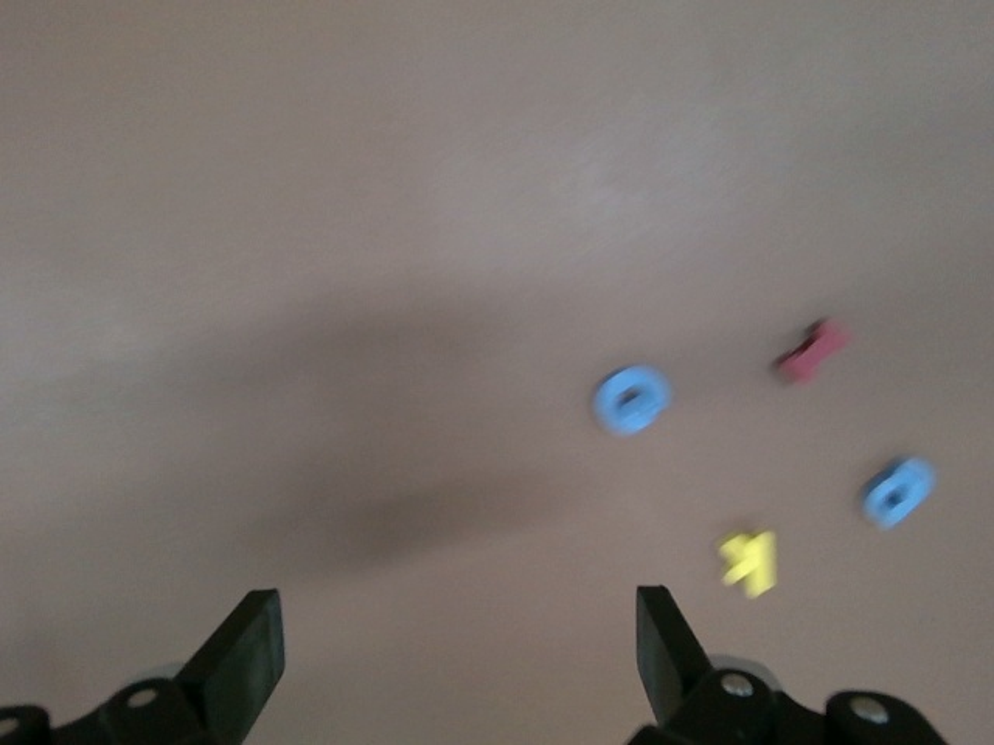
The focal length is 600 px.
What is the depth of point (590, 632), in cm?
33.2
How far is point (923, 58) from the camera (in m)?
0.281
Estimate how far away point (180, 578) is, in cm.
31.8
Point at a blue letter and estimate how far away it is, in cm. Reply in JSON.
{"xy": [631, 398], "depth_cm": 30.5}
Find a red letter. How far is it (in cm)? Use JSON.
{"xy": [811, 351], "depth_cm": 30.2}
